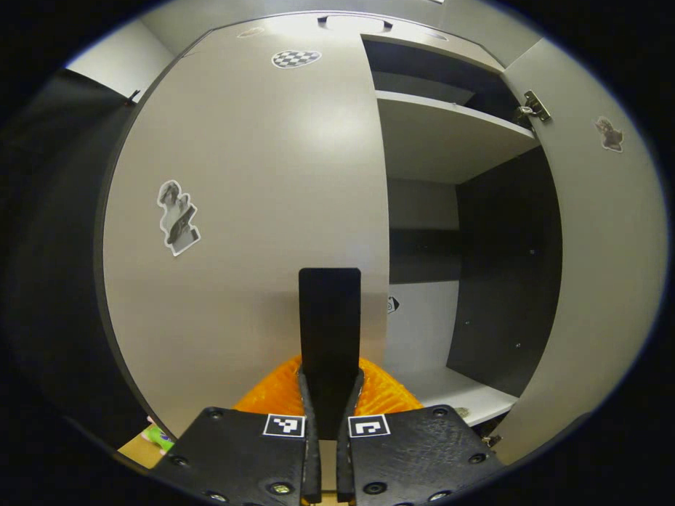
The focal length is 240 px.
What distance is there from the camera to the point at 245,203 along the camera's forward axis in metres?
0.145

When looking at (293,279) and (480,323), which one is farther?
(480,323)

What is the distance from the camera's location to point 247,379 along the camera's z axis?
0.143 m

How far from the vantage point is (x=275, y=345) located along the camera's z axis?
0.145 meters

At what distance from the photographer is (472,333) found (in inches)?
14.96

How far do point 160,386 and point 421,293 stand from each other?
1.529ft

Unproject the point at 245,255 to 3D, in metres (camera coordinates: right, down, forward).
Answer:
(-0.061, 0.002, 0.144)

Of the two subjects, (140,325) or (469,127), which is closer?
(140,325)

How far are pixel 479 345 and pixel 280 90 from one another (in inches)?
20.41

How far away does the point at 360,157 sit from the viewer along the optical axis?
5.94 inches

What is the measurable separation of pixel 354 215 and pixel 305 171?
48mm

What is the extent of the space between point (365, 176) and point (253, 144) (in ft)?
0.283

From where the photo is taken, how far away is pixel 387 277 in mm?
149

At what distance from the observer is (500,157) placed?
26.4cm

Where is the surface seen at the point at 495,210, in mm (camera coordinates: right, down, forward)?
(268, -83, 324)

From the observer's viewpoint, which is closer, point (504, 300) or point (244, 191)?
point (244, 191)

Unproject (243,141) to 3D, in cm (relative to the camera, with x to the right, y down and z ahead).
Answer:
(-6.9, -9.5, 14.6)

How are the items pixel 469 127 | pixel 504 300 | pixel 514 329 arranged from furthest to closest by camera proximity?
1. pixel 504 300
2. pixel 514 329
3. pixel 469 127

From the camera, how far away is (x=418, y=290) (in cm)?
44.9

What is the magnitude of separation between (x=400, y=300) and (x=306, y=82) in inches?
17.12

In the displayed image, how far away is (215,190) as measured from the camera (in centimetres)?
14.4

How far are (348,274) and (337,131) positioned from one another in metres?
0.121

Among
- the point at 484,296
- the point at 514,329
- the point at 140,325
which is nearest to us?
the point at 140,325
